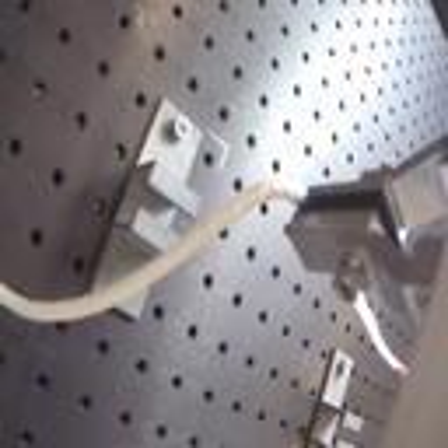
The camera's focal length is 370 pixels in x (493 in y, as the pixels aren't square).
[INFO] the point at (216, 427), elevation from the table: 0 inches.
